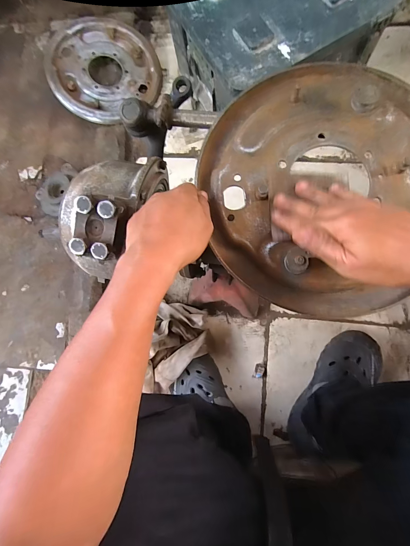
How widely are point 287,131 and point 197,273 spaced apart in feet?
0.706

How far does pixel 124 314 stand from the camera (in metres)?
0.214

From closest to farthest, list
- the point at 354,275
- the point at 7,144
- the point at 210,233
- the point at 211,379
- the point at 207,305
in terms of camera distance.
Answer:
the point at 354,275 → the point at 210,233 → the point at 211,379 → the point at 207,305 → the point at 7,144

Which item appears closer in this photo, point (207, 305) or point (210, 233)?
point (210, 233)

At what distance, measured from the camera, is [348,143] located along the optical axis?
316 millimetres

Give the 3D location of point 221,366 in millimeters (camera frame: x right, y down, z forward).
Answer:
(38, 224, 642)

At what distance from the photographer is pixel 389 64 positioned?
69.4 centimetres

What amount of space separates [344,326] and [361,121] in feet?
1.497

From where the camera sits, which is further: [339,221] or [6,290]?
[6,290]

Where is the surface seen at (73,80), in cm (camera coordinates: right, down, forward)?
(-34.2, -50.0, 69.9)

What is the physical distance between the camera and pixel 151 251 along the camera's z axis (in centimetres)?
23.3

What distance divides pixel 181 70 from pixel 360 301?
2.498 feet

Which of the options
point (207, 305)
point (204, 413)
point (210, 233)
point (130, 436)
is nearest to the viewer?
point (130, 436)

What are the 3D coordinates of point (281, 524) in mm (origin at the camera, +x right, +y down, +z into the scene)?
(78, 258, 276)

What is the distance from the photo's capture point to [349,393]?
455 mm

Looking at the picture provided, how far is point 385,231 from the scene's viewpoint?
22.7cm

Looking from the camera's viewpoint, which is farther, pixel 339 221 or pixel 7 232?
pixel 7 232

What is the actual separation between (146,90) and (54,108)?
0.265 m

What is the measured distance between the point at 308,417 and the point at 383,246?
0.411m

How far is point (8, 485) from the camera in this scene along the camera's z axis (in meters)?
0.165

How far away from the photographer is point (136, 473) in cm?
23.0

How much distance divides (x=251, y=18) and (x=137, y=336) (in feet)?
2.096

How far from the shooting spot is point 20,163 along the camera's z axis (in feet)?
2.450
